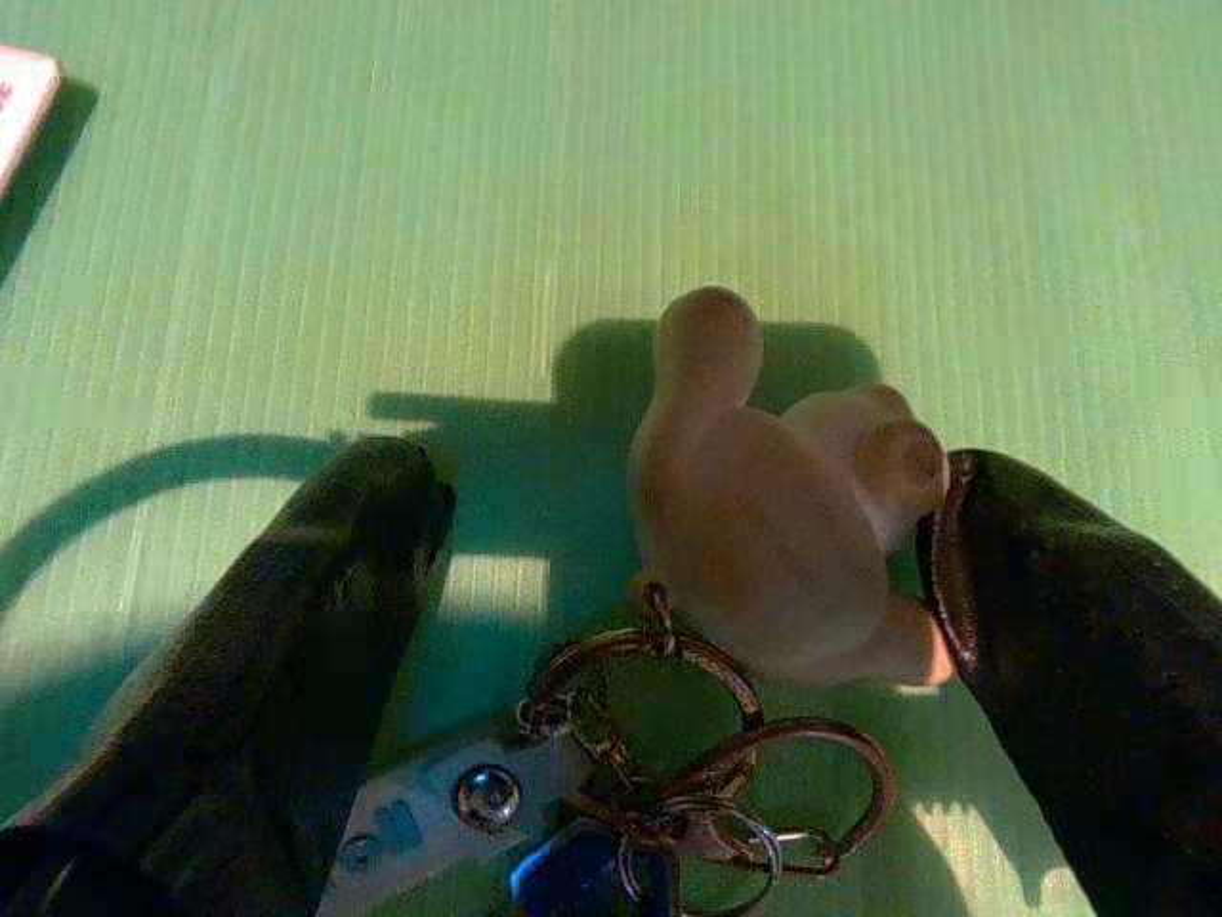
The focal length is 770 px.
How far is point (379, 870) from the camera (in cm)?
9.3
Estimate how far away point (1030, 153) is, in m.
0.132
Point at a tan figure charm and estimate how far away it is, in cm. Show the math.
Pixel: (774, 507)
Edges: (631, 491), (948, 482)
Size in the image = sqrt((948 - 631)^2 + (491 - 482)^2) = 317 px
Physical size ≈ 3.7 cm
Depth = focal length * physical size / size in the image = 770 * 3.7 / 317 = 9.0 cm
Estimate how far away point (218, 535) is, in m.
0.105
